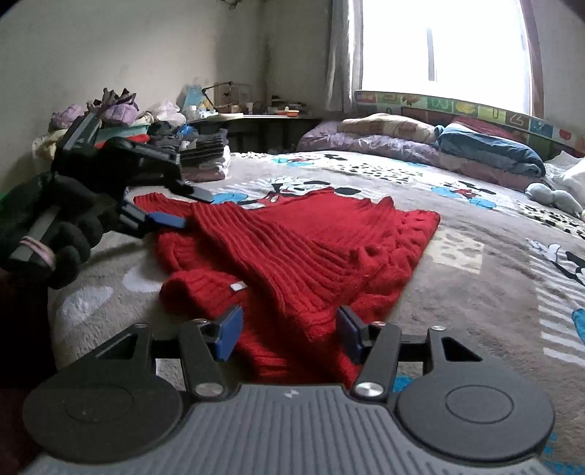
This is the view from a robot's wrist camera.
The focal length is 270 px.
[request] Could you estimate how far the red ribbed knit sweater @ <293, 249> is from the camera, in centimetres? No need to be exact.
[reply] About 25 centimetres
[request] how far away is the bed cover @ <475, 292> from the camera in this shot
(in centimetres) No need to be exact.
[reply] About 22 centimetres
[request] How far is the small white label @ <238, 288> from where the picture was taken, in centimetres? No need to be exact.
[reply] About 20 centimetres
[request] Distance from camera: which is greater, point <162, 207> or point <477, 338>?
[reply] Point <162, 207>
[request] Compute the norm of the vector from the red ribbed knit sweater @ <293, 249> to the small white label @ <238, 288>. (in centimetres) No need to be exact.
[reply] About 7 centimetres
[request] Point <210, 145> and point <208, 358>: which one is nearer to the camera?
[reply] Point <208, 358>
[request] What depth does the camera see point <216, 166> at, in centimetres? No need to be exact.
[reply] About 65 centimetres
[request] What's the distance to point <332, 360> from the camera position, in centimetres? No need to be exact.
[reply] About 14 centimetres
